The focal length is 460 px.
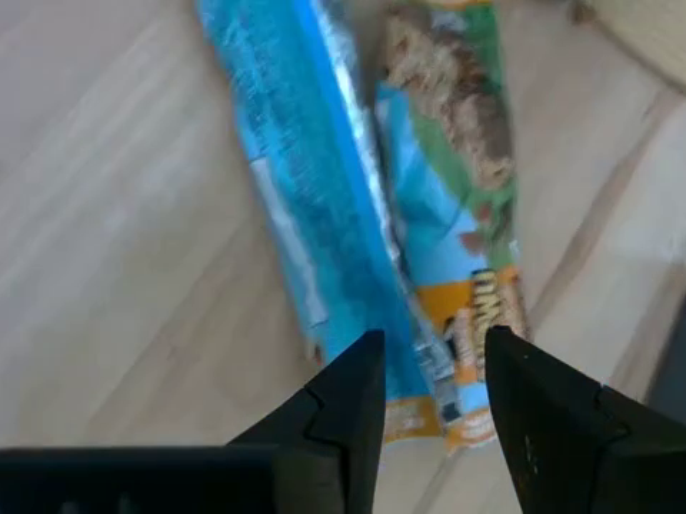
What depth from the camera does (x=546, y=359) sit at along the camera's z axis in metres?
0.08

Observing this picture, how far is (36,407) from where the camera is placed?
0.383 ft

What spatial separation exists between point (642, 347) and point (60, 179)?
0.683 feet

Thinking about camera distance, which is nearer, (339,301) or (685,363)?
(339,301)

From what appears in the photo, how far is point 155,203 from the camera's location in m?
0.12

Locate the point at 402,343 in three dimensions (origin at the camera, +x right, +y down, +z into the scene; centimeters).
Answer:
(1.6, 2.3, 12.1)

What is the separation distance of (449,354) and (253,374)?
5.4 centimetres

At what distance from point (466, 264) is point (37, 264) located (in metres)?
0.10

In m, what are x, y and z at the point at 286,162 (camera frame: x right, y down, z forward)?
(-0.014, -0.024, 0.119)

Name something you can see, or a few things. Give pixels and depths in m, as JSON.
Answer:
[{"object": "blue bar", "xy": [303, 200], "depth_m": 0.119}]

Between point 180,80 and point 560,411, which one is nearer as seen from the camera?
point 560,411

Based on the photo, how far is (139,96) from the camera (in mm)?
122

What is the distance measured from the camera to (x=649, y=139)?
177mm

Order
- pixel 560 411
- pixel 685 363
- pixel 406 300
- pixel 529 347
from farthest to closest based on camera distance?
pixel 685 363 > pixel 406 300 > pixel 529 347 > pixel 560 411

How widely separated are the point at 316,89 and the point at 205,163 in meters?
0.04

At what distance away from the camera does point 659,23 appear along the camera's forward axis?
0.18 m

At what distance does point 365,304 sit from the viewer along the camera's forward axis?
0.396ft

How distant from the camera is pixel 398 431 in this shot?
0.415 ft
